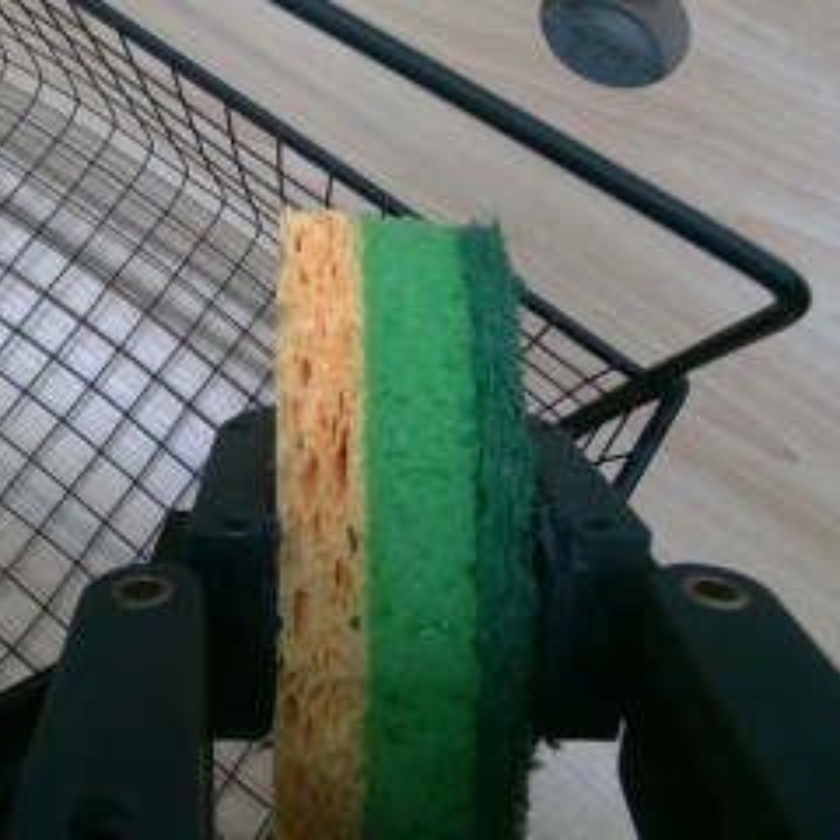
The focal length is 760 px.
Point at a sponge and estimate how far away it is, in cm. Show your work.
Location: (400, 421)
Opposite edges: (281, 524), (530, 524)
Size in pixels = 530 − 281 = 249 px
Real size ≈ 2.5 cm
Distance = focal length × real size / size in pixels = 760 × 2.5 / 249 = 7.6 cm
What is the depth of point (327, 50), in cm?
24.1
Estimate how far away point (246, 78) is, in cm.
23.8
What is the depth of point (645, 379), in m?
0.137
